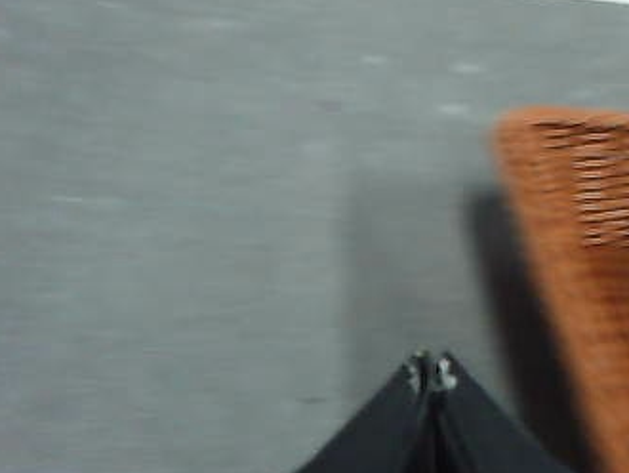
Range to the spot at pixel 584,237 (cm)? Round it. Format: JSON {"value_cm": 39}
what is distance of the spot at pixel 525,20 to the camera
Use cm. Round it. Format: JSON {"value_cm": 68}
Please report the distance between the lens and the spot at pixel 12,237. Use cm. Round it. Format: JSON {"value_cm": 38}
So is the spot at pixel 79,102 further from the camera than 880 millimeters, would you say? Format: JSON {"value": false}
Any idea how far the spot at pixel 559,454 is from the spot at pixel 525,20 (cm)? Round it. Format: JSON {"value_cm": 47}
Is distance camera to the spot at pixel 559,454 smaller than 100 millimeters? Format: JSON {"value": false}
